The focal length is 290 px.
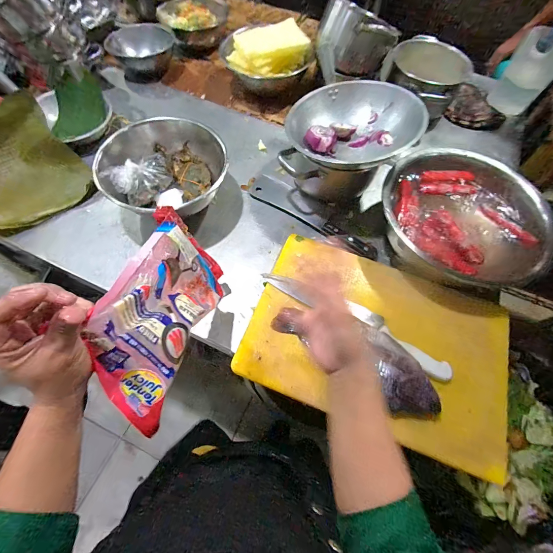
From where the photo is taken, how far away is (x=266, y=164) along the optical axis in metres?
0.75

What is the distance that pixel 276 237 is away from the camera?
638mm

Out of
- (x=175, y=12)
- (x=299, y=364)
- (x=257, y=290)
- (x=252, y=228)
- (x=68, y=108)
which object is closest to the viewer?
(x=299, y=364)

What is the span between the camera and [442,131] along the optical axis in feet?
2.83

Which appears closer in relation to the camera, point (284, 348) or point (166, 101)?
point (284, 348)

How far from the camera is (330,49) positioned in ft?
2.05

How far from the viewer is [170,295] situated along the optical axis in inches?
15.27

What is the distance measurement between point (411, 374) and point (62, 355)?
0.44 m

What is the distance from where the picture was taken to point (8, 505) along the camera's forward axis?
26.4cm

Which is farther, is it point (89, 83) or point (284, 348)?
point (89, 83)

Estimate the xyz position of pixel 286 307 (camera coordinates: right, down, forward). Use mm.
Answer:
(18, 57, 537)

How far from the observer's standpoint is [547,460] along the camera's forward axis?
75.0 cm

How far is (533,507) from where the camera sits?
73.7 centimetres

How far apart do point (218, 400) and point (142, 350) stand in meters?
1.06

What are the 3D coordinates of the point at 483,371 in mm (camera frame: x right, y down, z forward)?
(355, 162, 502)

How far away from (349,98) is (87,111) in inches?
28.40

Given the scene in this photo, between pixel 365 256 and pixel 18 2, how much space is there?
3.043 ft

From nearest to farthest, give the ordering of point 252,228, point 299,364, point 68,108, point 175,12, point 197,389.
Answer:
point 299,364 < point 252,228 < point 68,108 < point 175,12 < point 197,389

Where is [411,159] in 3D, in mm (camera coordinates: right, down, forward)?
(276, -239, 597)

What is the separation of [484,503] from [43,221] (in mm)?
1287

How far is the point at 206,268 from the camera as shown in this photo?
17.97 inches

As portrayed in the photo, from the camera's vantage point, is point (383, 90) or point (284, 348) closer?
point (284, 348)

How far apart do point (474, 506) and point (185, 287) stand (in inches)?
38.42
